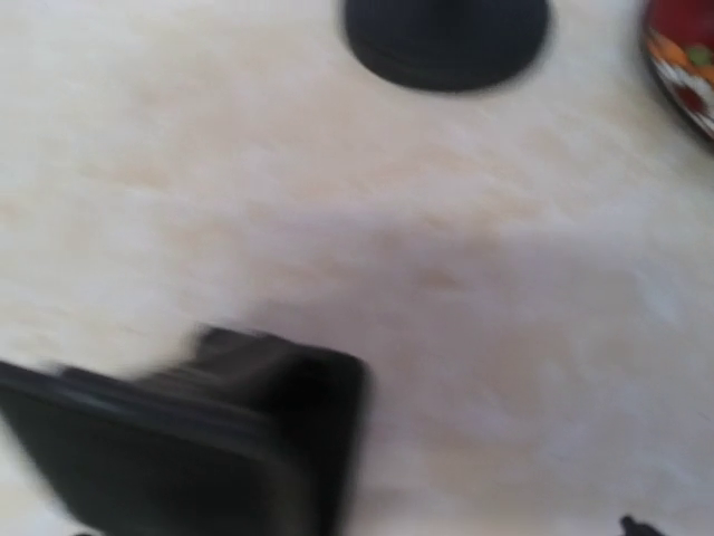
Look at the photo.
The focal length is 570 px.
**Question:** Tell me if the point at (x=649, y=80) is beyond 36 centimetres from the camera. Return a boolean.
**Answer:** False

**Question:** what depth is the point at (x=273, y=289) at
[cm]
**Answer:** 23

**Question:** From the camera, how far is the point at (x=385, y=399) in cm?
**Answer:** 21

